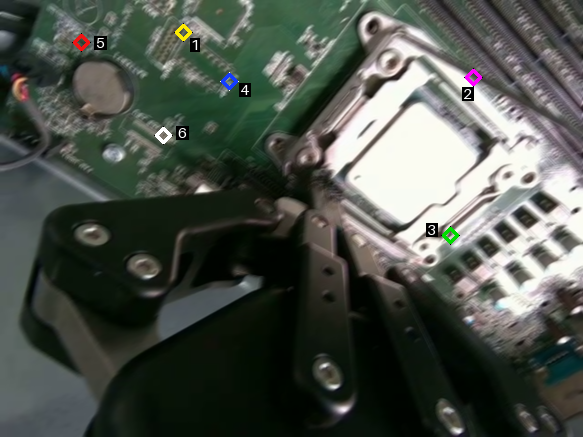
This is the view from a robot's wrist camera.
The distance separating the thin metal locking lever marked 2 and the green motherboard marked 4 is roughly 3.6 inches.
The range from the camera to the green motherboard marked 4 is 5.4 inches.
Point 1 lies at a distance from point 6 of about 1.6 inches.
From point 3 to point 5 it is 6.7 inches.
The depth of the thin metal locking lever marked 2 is 5.3 inches.
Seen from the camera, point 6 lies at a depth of 5.9 inches.
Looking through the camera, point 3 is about 6.5 inches away.
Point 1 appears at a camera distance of 5.1 inches.
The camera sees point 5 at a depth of 5.2 inches.
